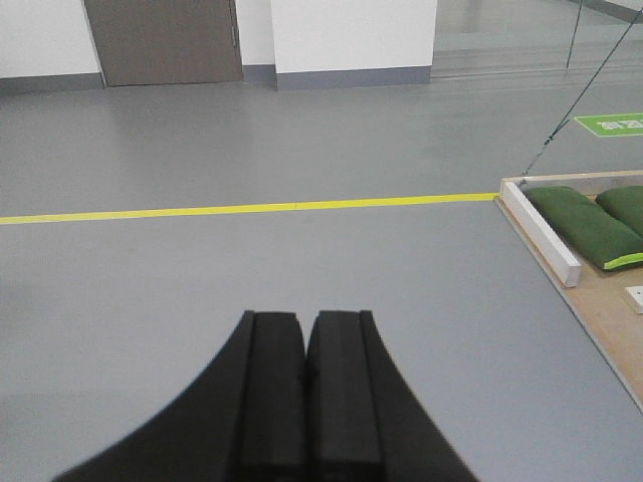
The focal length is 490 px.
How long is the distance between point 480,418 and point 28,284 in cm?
136.4

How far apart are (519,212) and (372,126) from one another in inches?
41.95

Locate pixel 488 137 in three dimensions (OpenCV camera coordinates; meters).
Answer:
(0.854, -0.389, 2.379)

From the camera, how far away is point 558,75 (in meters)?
3.092

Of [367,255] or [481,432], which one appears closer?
[481,432]

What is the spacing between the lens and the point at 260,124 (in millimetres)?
2681

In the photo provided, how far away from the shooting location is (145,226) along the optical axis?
1.844 m

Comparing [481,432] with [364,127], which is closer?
[481,432]

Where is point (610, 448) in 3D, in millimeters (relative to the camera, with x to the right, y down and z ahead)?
(615, 470, 1021)

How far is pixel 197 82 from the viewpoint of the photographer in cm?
335.5

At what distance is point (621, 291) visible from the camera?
1.395 m

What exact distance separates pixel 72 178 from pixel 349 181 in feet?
3.994

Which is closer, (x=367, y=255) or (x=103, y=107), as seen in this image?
(x=367, y=255)

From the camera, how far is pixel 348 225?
178.2 cm

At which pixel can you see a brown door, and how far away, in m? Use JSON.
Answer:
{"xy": [166, 39], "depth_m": 3.212}

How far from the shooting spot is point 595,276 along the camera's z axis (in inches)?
57.33

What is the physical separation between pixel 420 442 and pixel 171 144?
2538mm

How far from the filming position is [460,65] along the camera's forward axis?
10.586ft
